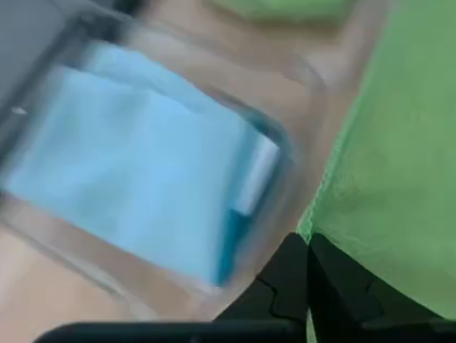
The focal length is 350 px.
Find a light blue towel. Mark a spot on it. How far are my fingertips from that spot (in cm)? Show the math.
Where the fingertips would meet: pixel (306, 251), depth: about 11.0 cm
Light blue towel: pixel (131, 159), depth: about 26.2 cm
Ahead = object depth - fingertip depth = 26.2 - 11.0 = 15.2 cm
Right of the fingertips: about -11.7 cm
Down from the fingertips: about -4.2 cm
Straight-line distance = sqrt(ahead^2 + right^2 + down^2) = sqrt(15.2^2 + (-11.7)^2 + (-4.2)^2) = 19.6 cm
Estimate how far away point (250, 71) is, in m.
0.334
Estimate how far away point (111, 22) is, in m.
0.361
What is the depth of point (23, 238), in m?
0.307
